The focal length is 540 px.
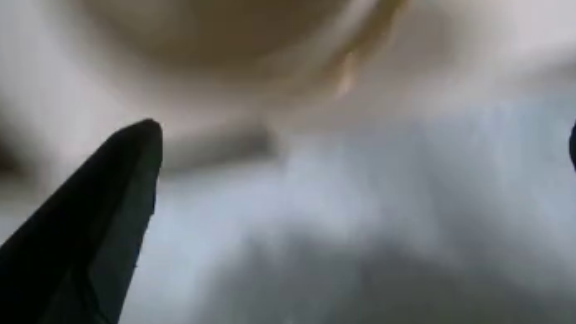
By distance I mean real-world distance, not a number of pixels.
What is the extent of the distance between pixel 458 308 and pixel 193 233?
378mm

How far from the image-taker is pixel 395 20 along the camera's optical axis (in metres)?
0.23

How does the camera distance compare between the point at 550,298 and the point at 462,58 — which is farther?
the point at 550,298

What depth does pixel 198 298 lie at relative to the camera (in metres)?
0.80

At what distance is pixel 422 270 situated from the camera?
2.163ft

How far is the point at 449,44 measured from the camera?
22.1cm

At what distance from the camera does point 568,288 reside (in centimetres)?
58.9

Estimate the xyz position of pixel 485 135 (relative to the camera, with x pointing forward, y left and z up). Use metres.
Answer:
(0.609, -0.228, 0.031)

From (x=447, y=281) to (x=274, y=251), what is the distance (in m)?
0.23

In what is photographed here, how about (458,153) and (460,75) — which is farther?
(458,153)

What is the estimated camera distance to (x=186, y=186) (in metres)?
0.79

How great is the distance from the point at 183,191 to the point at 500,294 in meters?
0.45

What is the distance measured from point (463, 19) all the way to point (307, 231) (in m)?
0.53

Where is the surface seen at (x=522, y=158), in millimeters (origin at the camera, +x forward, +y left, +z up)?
(596, -265, 4)

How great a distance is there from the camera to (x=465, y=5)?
216 millimetres

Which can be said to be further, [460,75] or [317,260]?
[317,260]

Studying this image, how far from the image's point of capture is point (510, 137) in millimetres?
598

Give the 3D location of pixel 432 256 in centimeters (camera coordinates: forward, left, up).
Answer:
(65.2, -17.6, -11.5)

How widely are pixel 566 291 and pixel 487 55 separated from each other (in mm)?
480

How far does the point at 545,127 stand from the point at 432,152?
129mm

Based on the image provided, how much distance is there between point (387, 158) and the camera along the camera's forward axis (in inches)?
25.99
